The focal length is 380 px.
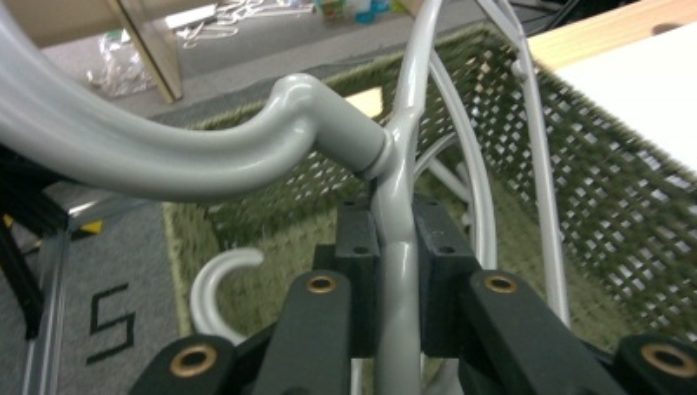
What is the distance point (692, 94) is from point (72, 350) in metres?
1.347

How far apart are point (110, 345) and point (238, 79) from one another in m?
1.119

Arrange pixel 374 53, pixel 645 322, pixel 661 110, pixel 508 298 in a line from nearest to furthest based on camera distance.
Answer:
pixel 508 298, pixel 645 322, pixel 661 110, pixel 374 53

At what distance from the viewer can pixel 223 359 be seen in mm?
58

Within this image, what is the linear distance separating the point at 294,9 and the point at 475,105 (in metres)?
1.923

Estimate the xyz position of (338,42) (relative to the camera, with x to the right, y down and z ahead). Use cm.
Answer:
(-4.7, -71.7, 174.7)

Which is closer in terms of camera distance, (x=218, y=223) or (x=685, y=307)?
(x=685, y=307)

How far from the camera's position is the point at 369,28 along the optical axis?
70.57 inches

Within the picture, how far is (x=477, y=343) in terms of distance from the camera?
69 millimetres

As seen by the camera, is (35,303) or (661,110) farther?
(35,303)

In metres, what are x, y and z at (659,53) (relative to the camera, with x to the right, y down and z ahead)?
(0.367, -0.170, 0.434)

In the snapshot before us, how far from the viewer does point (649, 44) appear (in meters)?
0.446

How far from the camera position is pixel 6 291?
1.107 meters

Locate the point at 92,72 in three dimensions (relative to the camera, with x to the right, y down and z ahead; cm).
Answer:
(-119.2, -58.4, 177.2)

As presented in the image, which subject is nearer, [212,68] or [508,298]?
[508,298]

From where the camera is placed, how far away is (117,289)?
3.611 feet

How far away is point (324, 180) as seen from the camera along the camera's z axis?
327mm

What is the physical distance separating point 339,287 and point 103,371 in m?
1.154

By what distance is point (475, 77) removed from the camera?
307 mm

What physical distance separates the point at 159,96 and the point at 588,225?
5.668ft

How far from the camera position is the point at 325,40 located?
176.4cm

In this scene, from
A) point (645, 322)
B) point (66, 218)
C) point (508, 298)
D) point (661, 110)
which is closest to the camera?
point (508, 298)

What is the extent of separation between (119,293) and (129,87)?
3.233 feet
